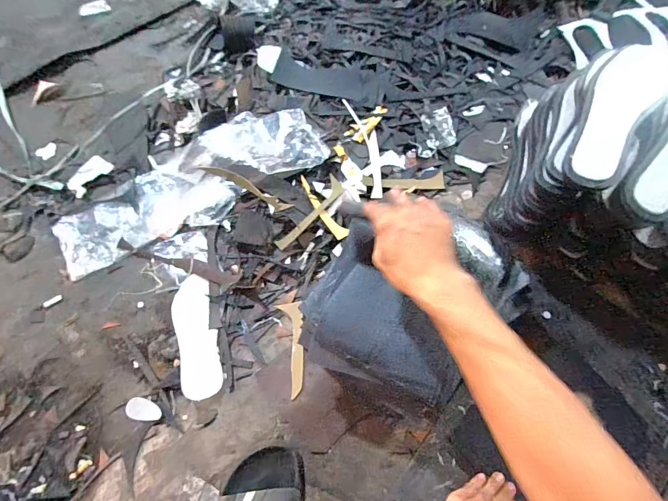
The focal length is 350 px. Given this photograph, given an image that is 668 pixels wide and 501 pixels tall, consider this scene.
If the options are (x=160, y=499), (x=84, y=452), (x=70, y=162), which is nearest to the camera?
(x=160, y=499)

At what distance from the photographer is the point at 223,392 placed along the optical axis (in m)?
0.575

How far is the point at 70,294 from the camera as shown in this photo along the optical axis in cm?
65.8

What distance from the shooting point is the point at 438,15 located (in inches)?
32.12

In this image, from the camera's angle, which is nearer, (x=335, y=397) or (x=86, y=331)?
(x=335, y=397)

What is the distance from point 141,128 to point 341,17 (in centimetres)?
52.8

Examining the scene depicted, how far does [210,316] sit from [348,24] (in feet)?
2.376

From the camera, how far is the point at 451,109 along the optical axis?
0.755m

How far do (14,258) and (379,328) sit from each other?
70.4 cm

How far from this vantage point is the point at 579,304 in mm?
565

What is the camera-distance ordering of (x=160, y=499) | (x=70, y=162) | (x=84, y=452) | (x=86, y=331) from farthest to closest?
(x=70, y=162) > (x=86, y=331) > (x=84, y=452) > (x=160, y=499)

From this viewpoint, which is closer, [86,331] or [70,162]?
[86,331]

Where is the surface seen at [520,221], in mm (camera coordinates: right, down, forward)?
(299, -46, 565)

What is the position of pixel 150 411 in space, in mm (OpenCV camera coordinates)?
(-305, 267, 585)

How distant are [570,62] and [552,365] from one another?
2.174ft

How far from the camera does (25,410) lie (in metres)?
0.585

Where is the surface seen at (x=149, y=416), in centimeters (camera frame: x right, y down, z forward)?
(-30.4, 27.4, 58.2)

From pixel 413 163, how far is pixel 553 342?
41.7cm

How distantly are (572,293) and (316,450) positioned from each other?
468 millimetres

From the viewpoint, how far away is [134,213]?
2.315 ft

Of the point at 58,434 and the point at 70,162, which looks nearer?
the point at 58,434

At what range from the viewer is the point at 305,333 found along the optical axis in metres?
0.475

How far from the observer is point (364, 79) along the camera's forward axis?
0.767 meters
